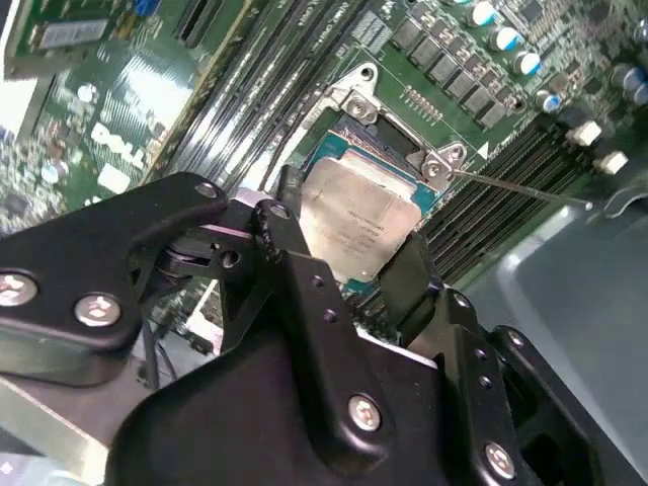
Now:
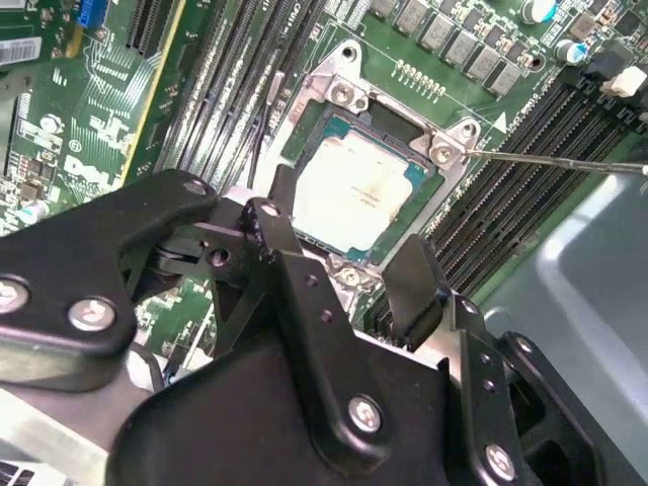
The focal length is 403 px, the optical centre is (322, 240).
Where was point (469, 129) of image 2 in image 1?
[457, 151]
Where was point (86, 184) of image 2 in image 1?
[109, 153]
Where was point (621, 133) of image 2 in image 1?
[577, 173]
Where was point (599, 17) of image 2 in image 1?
[572, 77]
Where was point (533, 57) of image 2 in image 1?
[516, 100]
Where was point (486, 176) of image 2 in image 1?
[466, 193]
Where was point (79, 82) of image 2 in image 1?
[121, 60]
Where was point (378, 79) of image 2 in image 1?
[388, 99]
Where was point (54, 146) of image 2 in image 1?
[85, 113]
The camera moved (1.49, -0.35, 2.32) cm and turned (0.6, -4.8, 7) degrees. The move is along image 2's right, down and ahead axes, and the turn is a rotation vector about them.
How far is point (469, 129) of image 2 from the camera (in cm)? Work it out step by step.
Match in image 1: (457, 151)
Lens distortion: small
Without the rotation = (457, 151) rotated by (-0.6, 4.8, -7) degrees = (483, 134)
Disparity in x = 483 − 469 = 14 px
Pixels from centre = 483 − 322 = 161 px
Depth = (focal length × move right − pixels from centre × move ahead) / disparity = (403 × 1.49 − 161 × 2.32) / 14 = (600.47 − 373.52) / 14 = 226.95 / 14 = 16.2 cm
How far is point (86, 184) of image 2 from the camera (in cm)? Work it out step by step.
Match in image 1: (109, 153)
Lens distortion: small
Without the rotation = (109, 153) rotated by (-0.6, 4.8, -7) degrees = (142, 184)
Disparity in x = 142 − 86 = 56 px
Pixels from centre = 142 − 322 = -180 px
Depth = (focal length × move right − pixels from centre × move ahead) / disparity = (403 × 1.49 − (-180) × 2.32) / 56 = (600.47 − (-417.6)) / 56 = 1018.07 / 56 = 18.2 cm
